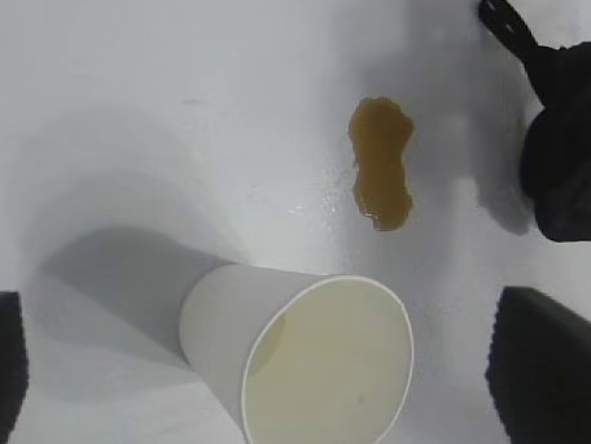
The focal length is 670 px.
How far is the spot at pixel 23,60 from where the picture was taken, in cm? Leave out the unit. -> 23.5
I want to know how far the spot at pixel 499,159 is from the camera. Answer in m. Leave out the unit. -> 0.373
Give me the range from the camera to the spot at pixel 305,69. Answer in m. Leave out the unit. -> 0.300
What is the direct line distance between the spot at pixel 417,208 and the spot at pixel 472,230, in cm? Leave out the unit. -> 4.0
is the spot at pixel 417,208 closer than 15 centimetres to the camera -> No
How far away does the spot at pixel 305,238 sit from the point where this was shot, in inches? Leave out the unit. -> 12.2
